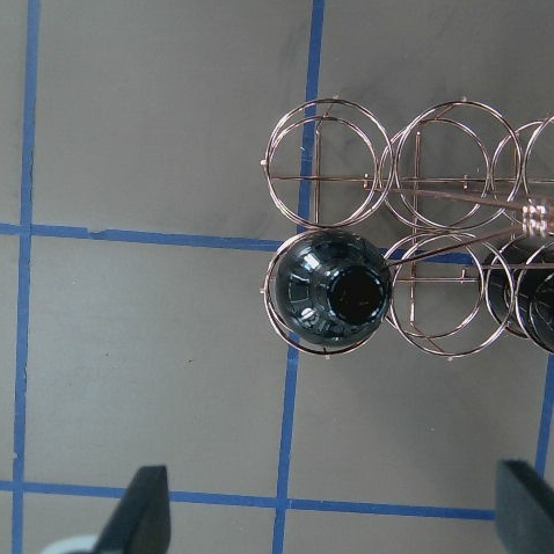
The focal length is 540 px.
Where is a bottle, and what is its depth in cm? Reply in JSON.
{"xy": [334, 281], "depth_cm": 22.6}
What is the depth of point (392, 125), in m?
0.468
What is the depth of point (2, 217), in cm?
47.1
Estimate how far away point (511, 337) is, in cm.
48.7
